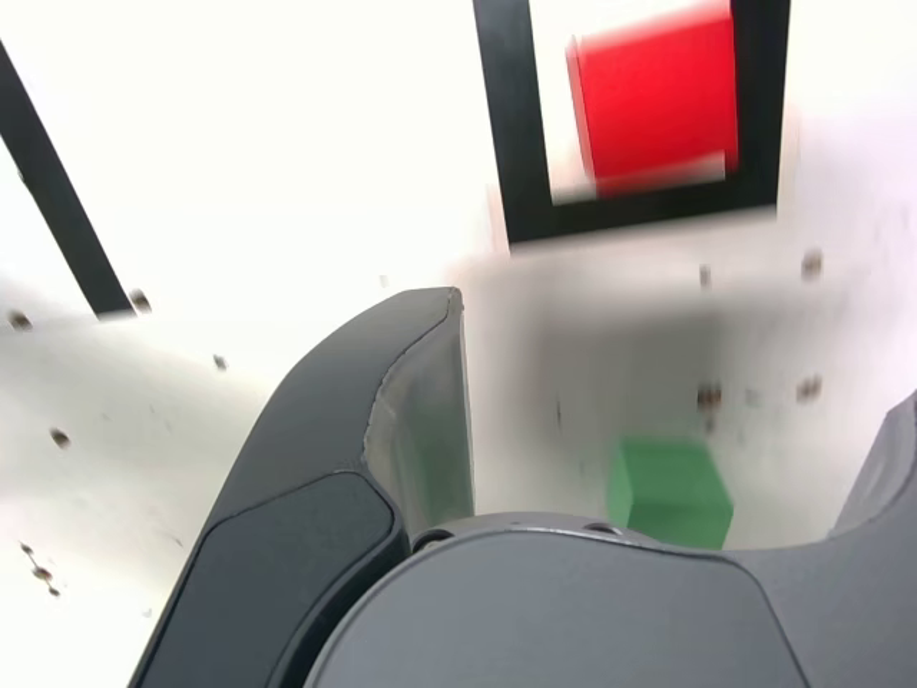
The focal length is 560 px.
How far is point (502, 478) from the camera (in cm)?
26.8
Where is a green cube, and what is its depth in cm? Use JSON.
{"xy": [666, 493], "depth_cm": 22.0}
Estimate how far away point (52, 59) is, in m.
0.203
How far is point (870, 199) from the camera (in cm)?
19.6
